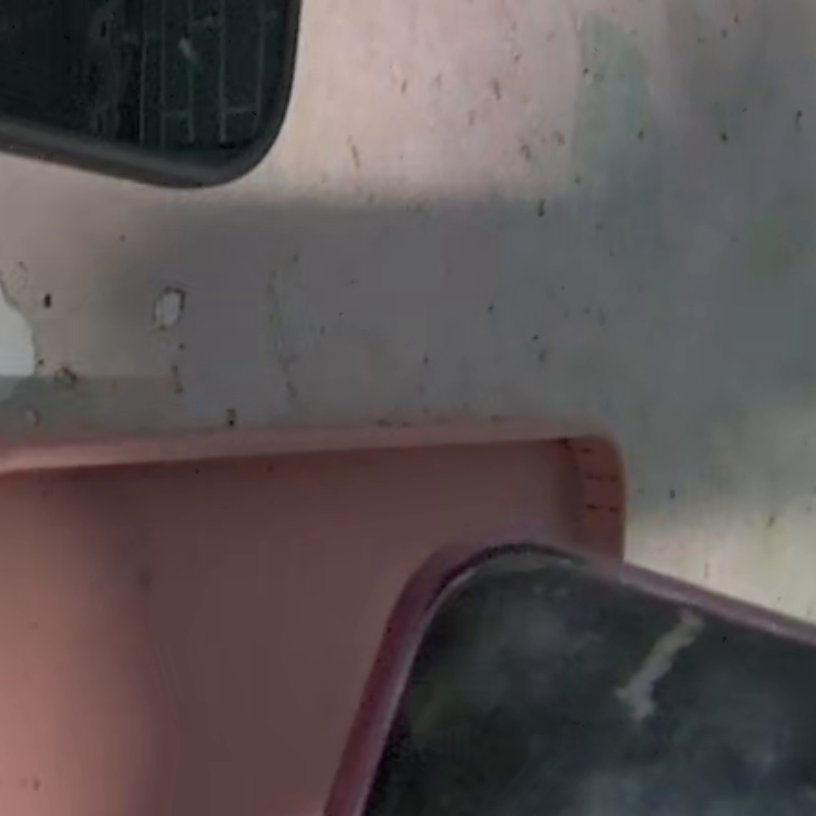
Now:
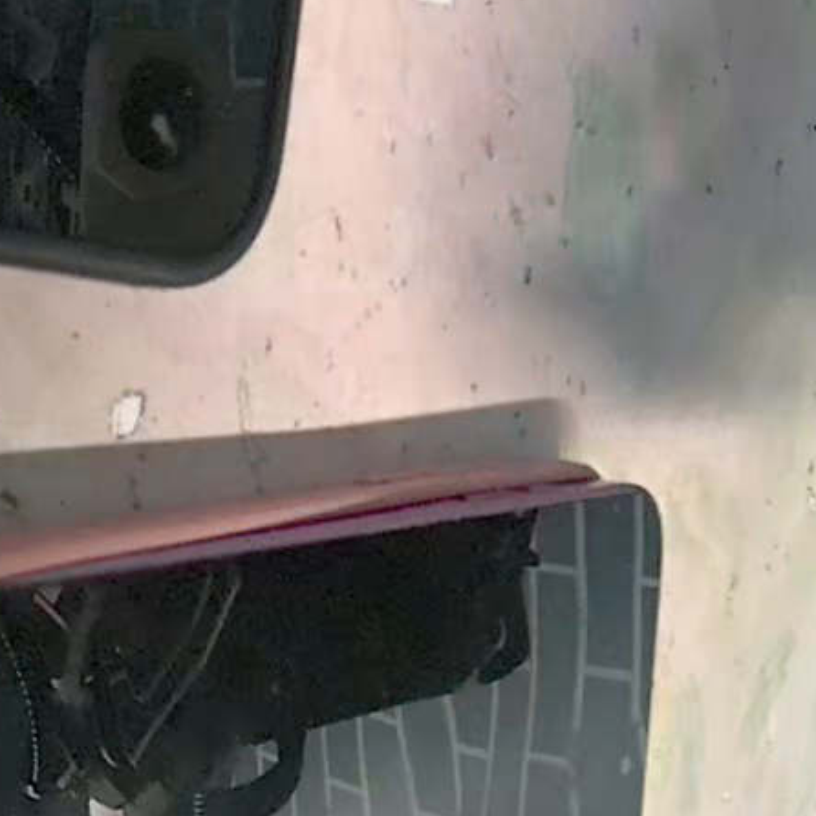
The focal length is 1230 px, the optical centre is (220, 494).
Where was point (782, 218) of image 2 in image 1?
[804, 168]
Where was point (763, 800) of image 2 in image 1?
out of view
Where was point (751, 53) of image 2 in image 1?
[761, 9]
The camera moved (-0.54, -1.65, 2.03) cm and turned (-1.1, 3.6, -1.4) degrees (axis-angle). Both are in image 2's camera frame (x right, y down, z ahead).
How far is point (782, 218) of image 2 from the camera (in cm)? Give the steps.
In image 1: (804, 168)
Lens distortion: small, but non-square pixels can throw off triangulation
Depth by eye ≈ 27.8 cm
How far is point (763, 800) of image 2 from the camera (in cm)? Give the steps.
In image 1: out of view, so can't triangulate
Depth by eye ≈ 35.0 cm
